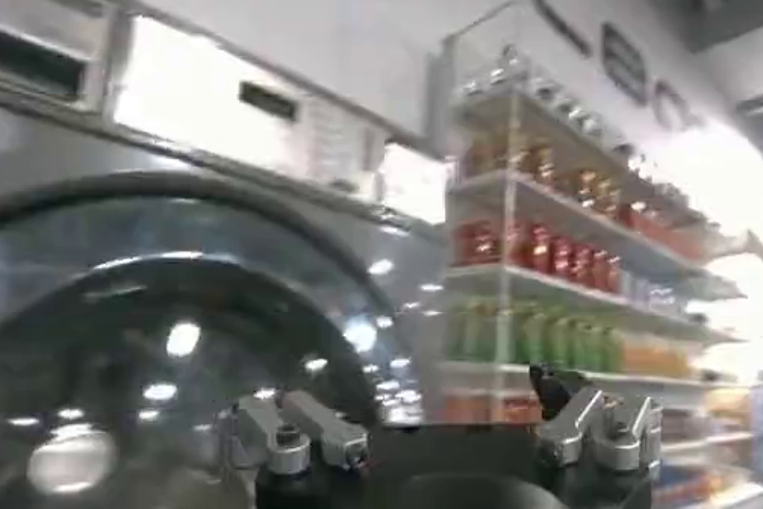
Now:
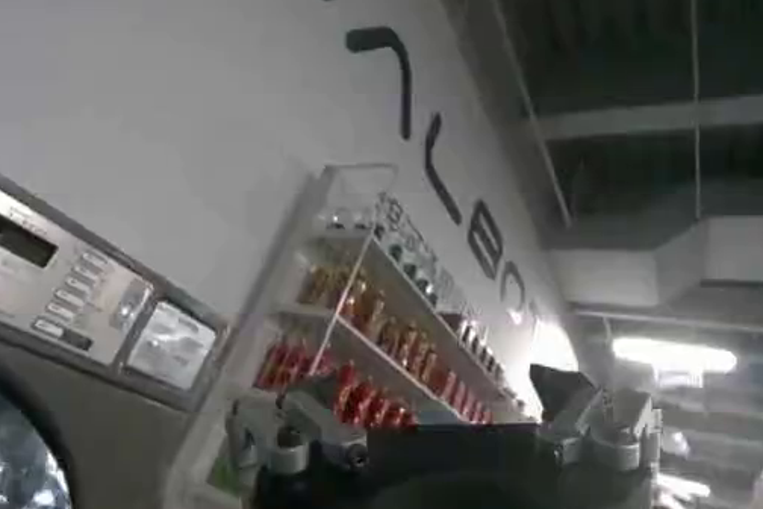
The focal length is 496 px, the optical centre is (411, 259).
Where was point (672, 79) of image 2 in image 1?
out of view
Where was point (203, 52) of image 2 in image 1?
out of view
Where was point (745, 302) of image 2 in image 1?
out of view
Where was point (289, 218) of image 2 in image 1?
[428, 103]
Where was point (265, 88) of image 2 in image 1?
out of view
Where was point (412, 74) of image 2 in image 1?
out of view
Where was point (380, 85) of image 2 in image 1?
out of view
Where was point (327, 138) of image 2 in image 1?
[434, 10]
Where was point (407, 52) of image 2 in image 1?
out of view
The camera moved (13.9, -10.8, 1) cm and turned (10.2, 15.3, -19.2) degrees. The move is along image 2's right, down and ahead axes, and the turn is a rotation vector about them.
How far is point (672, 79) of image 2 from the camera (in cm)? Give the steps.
Match in image 1: out of view, so can't triangulate
Estimated depth ≈ 217.0 cm
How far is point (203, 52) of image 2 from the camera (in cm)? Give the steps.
Match in image 1: out of view, so can't triangulate
Estimated depth ≈ 132.1 cm
